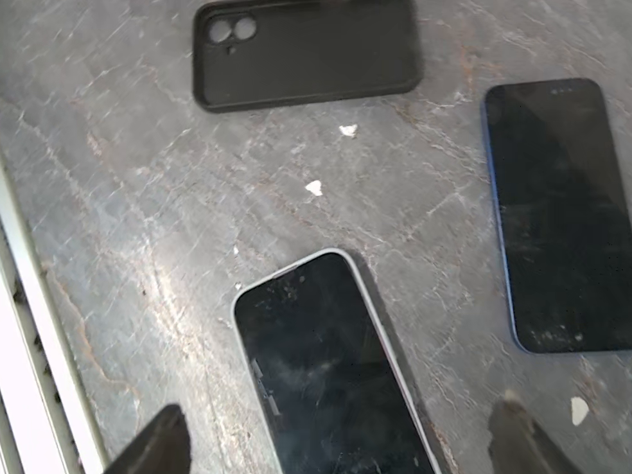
Question: Measuring sideways from the blue phone located at (579,306), which edge of the frame, left or right, could a ruler reach only in the longest distance?
A) left
B) right
Answer: A) left

Question: Does the left side of the frame lie nearer to the blue phone located at (579,306) than the right side does?
A) no
B) yes
Answer: A) no

